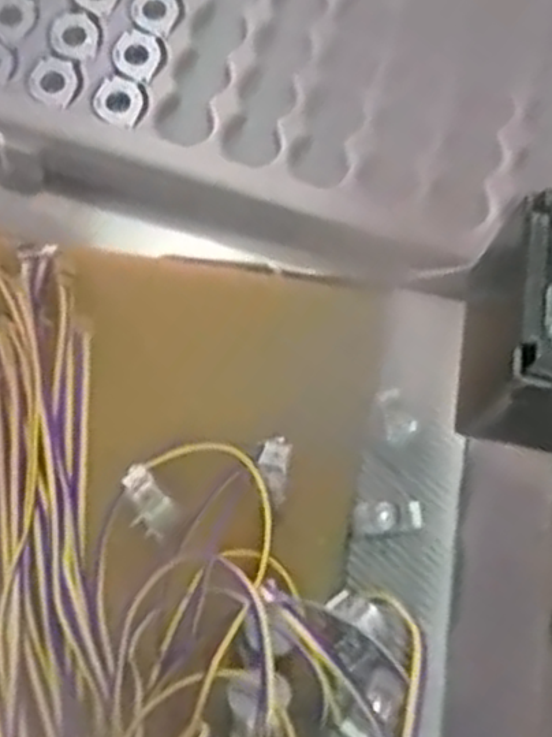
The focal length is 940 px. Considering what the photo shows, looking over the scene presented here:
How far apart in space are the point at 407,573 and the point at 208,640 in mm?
89

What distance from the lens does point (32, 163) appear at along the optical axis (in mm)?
471

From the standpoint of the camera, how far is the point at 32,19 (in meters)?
0.483

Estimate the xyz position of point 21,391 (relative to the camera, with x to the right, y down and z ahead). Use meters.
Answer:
(-0.110, 0.010, 0.396)

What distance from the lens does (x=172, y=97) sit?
1.587 ft

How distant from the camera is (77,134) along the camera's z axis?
45.7 cm

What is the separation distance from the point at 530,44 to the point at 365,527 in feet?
0.954

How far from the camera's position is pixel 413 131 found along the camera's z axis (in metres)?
0.494

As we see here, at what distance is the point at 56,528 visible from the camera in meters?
0.385

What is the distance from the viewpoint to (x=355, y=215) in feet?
1.483

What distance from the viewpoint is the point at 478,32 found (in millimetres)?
520

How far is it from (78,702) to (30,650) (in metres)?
0.028

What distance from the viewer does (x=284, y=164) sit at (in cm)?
46.7

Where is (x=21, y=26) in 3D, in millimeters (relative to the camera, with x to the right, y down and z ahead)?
(-136, -182, 480)

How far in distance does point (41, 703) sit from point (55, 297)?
16.6 cm

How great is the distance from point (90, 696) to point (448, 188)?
295 millimetres

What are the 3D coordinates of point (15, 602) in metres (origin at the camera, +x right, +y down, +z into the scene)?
(-0.105, 0.094, 0.374)
